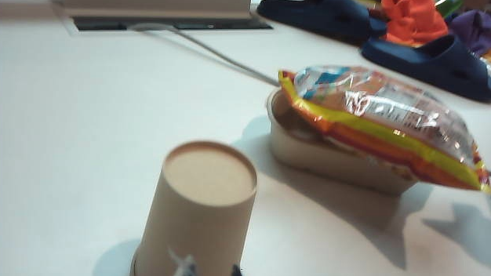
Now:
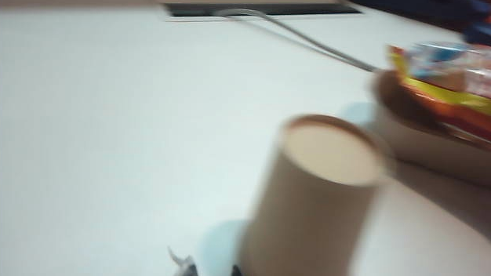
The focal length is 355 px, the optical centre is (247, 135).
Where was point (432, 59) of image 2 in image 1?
[318, 82]
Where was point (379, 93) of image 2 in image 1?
[274, 111]
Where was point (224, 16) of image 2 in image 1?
[136, 30]
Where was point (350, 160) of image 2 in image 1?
[224, 182]
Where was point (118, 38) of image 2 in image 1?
[18, 55]
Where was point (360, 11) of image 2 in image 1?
[272, 26]
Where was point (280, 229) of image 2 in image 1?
[165, 248]
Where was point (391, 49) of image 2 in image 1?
[283, 73]
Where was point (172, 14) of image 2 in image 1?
[80, 28]
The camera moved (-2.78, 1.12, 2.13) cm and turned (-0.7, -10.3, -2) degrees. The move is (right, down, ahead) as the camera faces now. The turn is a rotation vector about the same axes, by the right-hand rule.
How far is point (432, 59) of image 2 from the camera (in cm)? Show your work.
Same point in image 1: (318, 82)
Lens distortion: small
Corrected for the turn = (318, 82) rotated by (0.7, 10.3, 2) degrees = (390, 78)
Disparity in x = 390 - 432 = -42 px
Pixels from centre = 390 - 247 = 143 px
Depth = (focal length · move right - pixels from centre · move ahead) / disparity = (355 · (-2.78) - 143 · 2.13) / (-42) = (-986.9 - 304.59) / (-42) = -1291.49 / (-42) = 30.7 cm
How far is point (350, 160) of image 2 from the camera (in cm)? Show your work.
Same point in image 1: (224, 182)
Lens distortion: small
Corrected for the turn = (224, 182) rotated by (0.7, 10.3, 2) degrees = (286, 178)
Disparity in x = 286 - 350 = -64 px
Pixels from centre = 286 - 247 = 39 px
Depth = (focal length · move right - pixels from centre · move ahead) / disparity = (355 · (-2.78) - 39 · 2.13) / (-64) = (-986.9 - 83.07) / (-64) = -1069.97 / (-64) = 16.7 cm
